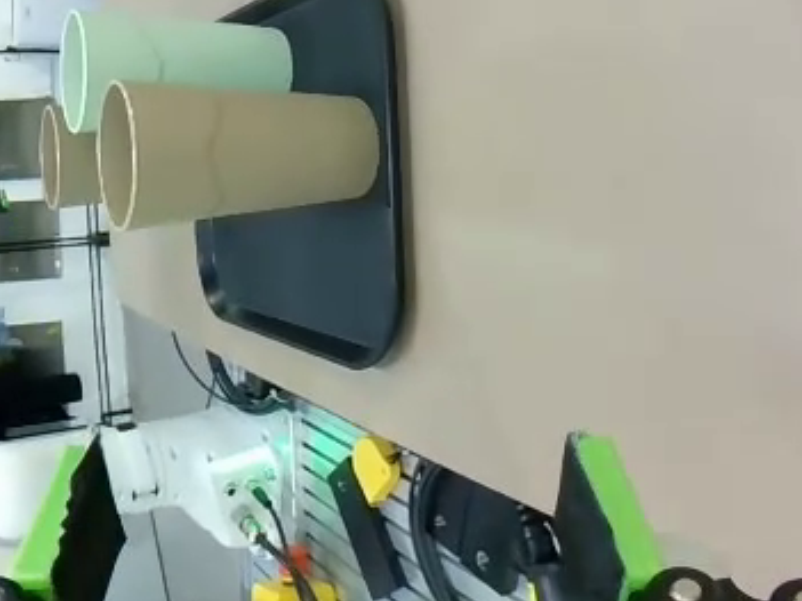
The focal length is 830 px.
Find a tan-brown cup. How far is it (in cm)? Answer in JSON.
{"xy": [186, 151], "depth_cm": 43.6}
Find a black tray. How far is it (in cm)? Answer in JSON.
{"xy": [311, 277], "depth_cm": 59.5}
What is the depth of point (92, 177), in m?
0.649
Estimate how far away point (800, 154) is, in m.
0.263
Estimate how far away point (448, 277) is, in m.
0.458
